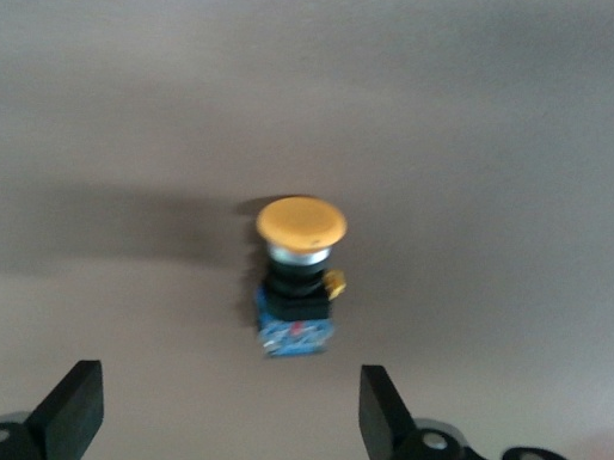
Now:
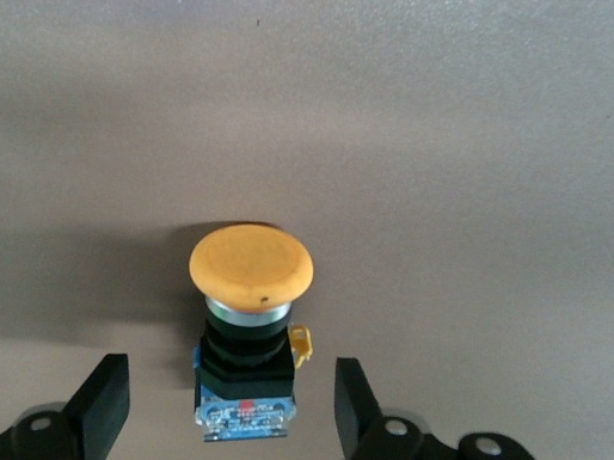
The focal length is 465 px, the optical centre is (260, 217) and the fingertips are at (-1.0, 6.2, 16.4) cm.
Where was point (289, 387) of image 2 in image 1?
[329, 311]
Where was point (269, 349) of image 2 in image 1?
[313, 283]
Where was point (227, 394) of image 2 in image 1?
[284, 317]
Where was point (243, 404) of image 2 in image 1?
[295, 325]
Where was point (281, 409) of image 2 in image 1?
[322, 329]
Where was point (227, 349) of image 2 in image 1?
[284, 282]
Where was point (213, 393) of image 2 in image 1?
[273, 317]
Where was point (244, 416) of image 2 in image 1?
[295, 335]
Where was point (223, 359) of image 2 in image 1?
[281, 290]
